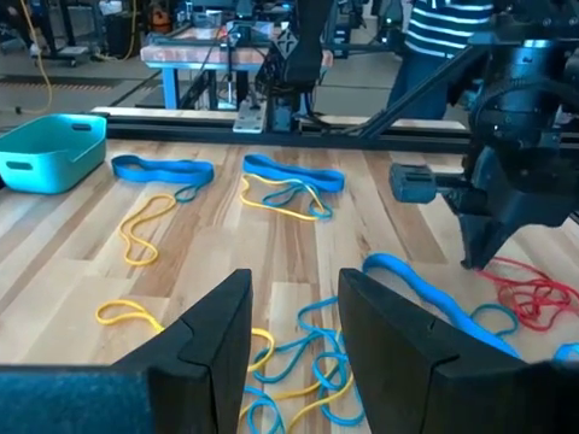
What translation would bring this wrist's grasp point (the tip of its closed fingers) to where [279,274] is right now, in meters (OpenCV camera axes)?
(-0.013, 0.034, 0.262)

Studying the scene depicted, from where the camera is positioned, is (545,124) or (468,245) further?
(468,245)

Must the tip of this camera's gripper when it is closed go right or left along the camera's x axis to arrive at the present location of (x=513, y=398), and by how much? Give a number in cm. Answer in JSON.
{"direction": "right", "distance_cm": 2.2}

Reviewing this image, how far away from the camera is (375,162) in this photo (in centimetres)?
61.5

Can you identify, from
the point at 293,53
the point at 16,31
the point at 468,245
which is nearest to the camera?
the point at 468,245

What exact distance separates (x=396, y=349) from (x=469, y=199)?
31.3 centimetres

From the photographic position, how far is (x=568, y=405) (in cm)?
3.9

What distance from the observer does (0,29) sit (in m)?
4.26

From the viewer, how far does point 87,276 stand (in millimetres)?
351

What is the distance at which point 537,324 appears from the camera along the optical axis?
0.33 m

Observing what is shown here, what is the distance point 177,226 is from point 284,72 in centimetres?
29.6

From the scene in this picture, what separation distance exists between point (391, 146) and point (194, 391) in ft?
2.13

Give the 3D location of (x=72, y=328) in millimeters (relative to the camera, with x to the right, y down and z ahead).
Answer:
(-172, 89, 298)

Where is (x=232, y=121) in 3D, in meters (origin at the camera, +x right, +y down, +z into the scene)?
(-0.104, -0.173, 0.703)

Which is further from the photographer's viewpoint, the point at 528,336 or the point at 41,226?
the point at 41,226

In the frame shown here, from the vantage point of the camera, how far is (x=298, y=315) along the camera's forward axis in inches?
12.85

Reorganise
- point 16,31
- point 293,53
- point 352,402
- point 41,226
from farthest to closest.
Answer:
point 16,31 → point 293,53 → point 41,226 → point 352,402

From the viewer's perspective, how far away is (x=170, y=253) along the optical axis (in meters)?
0.39

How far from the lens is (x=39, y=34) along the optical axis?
4483 millimetres

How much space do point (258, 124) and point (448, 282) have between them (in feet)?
1.39

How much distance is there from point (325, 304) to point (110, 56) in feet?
18.76

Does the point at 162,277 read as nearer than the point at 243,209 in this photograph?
Yes

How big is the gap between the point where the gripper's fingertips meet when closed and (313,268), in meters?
0.27

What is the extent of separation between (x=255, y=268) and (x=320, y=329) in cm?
9.6

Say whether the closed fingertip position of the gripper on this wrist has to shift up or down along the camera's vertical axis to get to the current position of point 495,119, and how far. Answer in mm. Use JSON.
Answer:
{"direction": "up", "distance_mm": 97}

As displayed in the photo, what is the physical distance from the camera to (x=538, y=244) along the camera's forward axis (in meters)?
0.44

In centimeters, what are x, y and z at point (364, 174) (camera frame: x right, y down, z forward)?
(10.8, -6.2, 57.4)
